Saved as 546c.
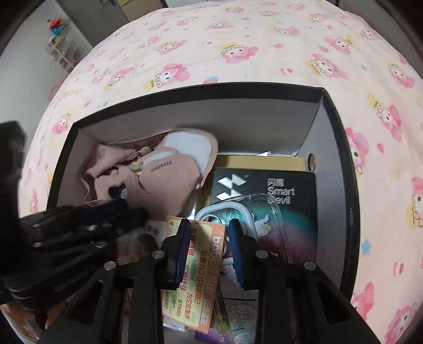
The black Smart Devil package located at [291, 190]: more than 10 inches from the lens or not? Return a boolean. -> False
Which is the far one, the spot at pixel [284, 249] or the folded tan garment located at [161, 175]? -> The folded tan garment located at [161, 175].
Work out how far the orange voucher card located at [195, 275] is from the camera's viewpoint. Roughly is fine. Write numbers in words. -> Five inches.
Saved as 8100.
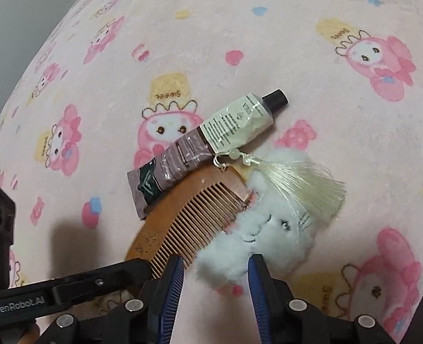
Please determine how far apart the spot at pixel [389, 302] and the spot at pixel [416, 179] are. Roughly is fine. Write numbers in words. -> Three inches.
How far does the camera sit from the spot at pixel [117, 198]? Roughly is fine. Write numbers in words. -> Eight inches.
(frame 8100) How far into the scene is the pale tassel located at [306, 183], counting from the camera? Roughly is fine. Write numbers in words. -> Five inches.
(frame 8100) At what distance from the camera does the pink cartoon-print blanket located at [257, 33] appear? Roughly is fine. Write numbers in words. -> Eight inches.
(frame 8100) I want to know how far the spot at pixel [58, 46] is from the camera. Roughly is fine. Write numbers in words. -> Fifteen inches.
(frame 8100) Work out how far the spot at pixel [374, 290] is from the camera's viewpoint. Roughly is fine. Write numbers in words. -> Four inches.
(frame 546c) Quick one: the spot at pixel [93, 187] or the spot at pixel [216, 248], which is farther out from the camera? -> The spot at pixel [93, 187].
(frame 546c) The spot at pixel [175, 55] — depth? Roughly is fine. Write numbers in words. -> Twelve inches.
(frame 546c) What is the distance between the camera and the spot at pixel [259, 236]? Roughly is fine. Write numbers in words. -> Five inches.
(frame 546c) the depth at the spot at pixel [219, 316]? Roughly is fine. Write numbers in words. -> Four inches.
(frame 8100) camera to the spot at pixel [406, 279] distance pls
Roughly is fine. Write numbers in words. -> Four inches.
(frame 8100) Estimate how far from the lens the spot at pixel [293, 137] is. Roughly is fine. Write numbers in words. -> Six inches.
